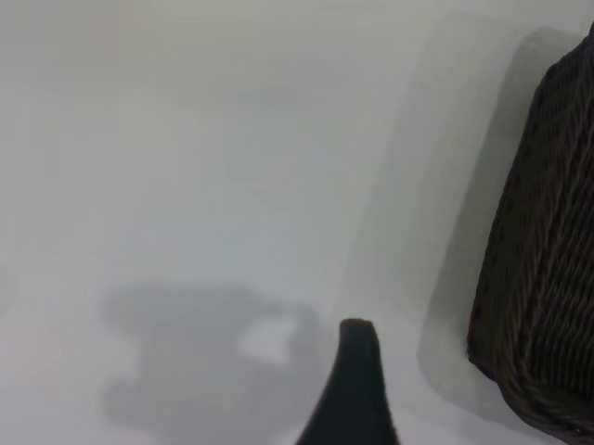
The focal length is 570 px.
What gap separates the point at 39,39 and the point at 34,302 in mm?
190

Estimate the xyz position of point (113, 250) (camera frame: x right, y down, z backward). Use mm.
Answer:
(-130, 15, -393)

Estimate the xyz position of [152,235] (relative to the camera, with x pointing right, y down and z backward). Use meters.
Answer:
(-0.105, 0.004, -0.399)

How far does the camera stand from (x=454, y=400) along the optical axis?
1.329ft

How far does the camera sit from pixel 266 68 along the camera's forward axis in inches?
17.12

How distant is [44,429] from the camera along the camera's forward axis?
365 millimetres

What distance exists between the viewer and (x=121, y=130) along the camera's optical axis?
16.15 inches

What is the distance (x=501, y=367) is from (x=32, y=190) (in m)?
0.322

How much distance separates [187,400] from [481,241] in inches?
9.50

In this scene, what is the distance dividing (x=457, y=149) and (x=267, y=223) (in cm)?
15.9

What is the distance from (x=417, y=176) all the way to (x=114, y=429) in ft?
0.908

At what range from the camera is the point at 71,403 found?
371mm

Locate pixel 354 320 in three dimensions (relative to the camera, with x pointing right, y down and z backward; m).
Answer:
(0.036, 0.064, -0.399)

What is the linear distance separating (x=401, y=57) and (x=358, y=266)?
17.2cm

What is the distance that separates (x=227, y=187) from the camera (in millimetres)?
413

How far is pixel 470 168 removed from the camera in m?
0.441

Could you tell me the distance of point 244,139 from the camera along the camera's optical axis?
422mm

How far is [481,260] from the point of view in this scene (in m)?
0.428
